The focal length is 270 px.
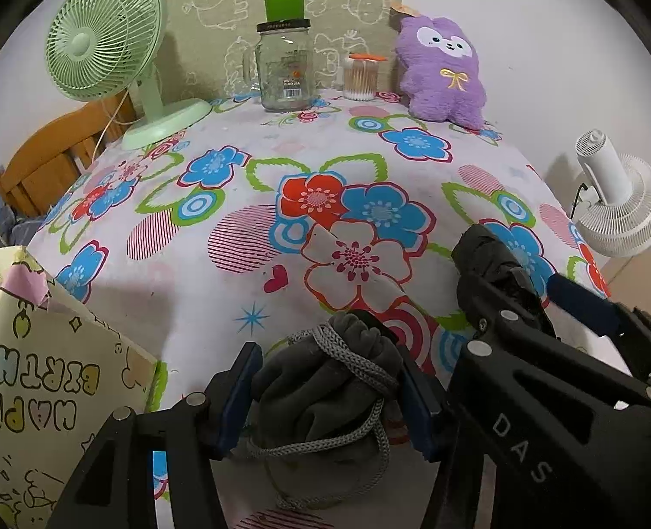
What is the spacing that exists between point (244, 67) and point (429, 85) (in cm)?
32.9

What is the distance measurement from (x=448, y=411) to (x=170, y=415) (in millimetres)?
87

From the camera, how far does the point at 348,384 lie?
87 millimetres

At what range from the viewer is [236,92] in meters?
0.422

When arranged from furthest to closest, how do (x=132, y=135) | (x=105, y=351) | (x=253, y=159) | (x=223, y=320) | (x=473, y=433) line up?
1. (x=132, y=135)
2. (x=253, y=159)
3. (x=223, y=320)
4. (x=105, y=351)
5. (x=473, y=433)

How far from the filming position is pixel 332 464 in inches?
3.57

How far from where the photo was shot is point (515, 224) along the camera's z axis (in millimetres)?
185

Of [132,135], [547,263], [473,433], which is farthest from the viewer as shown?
[132,135]

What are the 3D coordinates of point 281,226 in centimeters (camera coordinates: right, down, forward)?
(-3.0, -2.6, 18.0)

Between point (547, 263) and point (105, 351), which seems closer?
point (105, 351)

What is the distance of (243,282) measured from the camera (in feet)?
0.498

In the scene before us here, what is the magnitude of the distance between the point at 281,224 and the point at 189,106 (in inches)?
14.25

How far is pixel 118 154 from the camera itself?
0.316 meters

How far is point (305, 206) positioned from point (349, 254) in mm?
55

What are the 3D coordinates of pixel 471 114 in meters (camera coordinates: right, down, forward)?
(0.210, -0.220, 0.299)

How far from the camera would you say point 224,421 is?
66mm

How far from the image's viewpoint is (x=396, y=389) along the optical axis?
0.087m

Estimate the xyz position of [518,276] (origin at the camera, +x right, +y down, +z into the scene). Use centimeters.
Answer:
(9.1, 0.4, 10.1)

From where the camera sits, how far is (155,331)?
130 millimetres

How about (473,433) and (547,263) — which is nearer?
(473,433)

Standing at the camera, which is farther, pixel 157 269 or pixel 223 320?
pixel 157 269

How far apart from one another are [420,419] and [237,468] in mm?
84

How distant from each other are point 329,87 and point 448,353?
486 millimetres
